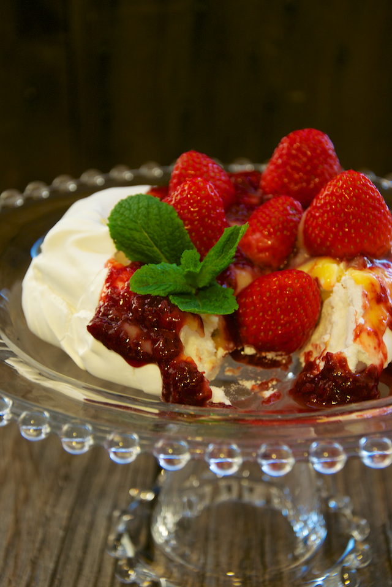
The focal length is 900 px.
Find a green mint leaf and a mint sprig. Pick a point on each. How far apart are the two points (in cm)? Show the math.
Green mint leaf: pixel (148, 230), depth ≈ 34.6 cm
Mint sprig: pixel (173, 256), depth ≈ 34.9 cm
Gap in the image plane ≈ 1.4 cm
Depth gap = 34.9 - 34.6 = 0.3 cm
Distance = sqrt(gap in the image plane^2 + depth gap^2) = sqrt(1.4^2 + 0.3^2) = 1.4 cm
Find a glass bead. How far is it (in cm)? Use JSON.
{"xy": [171, 454], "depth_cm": 28.3}
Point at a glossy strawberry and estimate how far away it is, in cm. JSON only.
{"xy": [278, 311], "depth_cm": 33.7}
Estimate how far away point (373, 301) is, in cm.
33.4
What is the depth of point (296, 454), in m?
0.285
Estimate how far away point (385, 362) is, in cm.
33.2
